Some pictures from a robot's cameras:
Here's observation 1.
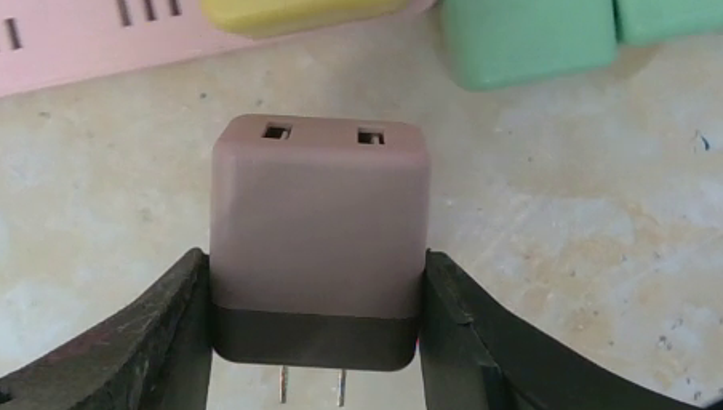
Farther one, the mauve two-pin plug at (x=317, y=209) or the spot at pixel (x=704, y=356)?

spot at pixel (x=704, y=356)

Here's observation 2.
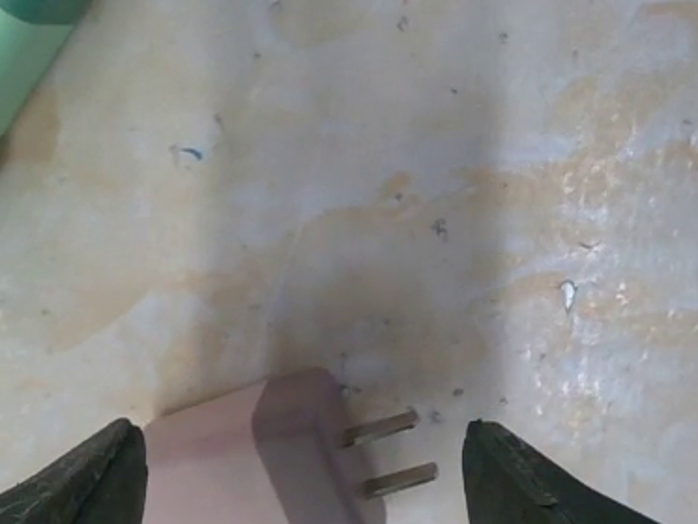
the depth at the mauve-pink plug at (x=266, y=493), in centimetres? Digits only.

16

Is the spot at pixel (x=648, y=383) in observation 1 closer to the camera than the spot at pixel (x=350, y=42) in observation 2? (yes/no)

No

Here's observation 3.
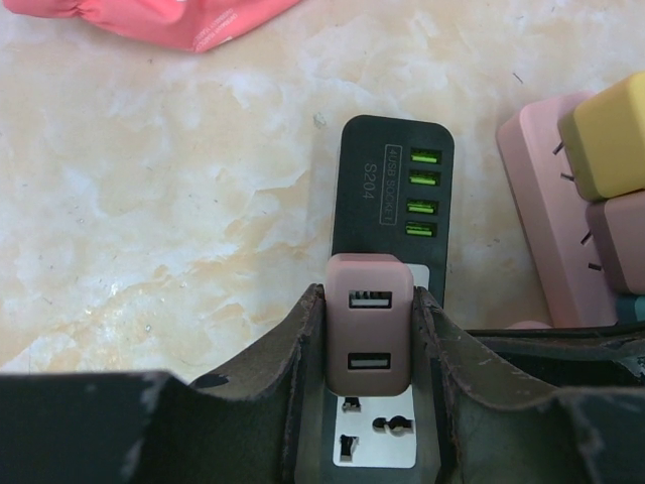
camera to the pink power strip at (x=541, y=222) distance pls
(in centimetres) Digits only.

18

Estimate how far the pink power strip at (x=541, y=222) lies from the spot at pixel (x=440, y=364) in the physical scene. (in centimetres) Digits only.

13

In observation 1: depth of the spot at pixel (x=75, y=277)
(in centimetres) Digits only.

21

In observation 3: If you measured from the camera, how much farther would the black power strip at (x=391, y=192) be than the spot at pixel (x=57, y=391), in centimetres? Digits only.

14

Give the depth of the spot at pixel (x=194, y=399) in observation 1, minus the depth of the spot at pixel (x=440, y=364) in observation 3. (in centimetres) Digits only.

4

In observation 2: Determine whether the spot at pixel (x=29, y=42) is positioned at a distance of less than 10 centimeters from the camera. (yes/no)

No

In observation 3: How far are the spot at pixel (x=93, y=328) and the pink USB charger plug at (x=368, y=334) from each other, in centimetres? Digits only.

14

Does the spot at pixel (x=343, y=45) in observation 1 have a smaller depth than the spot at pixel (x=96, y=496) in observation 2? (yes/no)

No

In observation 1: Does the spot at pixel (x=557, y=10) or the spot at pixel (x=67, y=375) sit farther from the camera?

spot at pixel (x=557, y=10)

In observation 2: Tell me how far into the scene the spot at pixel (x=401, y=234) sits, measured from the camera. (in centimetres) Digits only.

17

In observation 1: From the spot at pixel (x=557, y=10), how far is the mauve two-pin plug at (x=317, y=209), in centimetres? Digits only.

9

